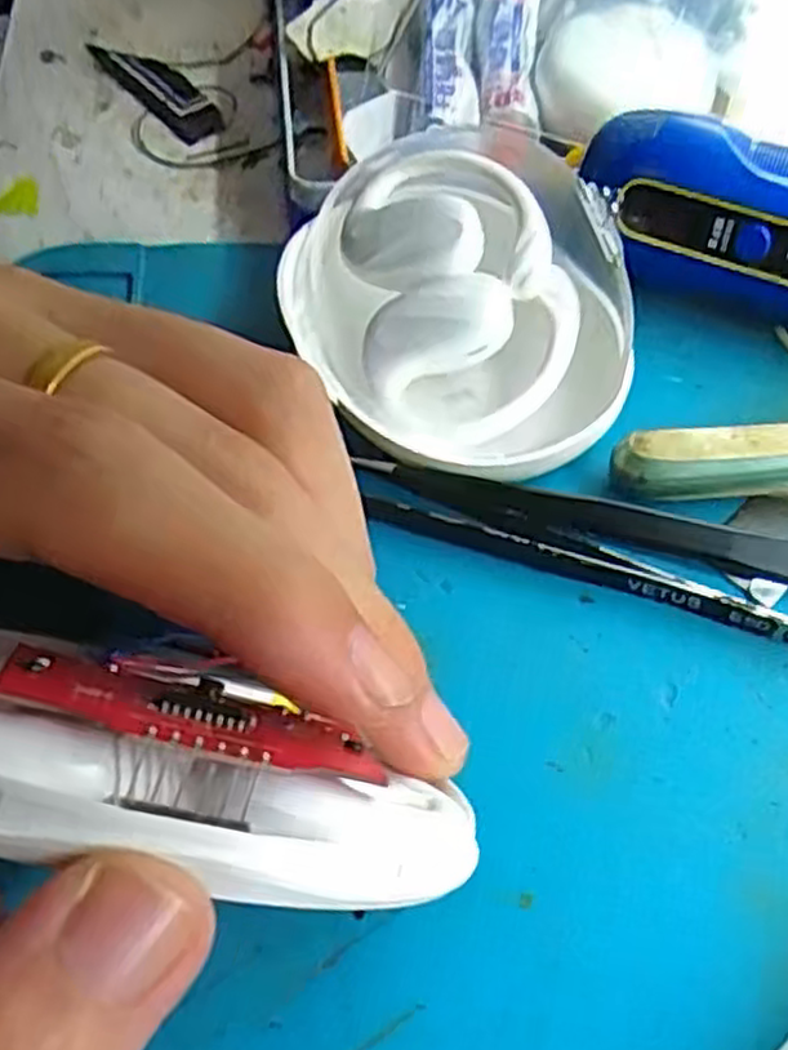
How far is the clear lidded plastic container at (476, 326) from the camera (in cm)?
18.9
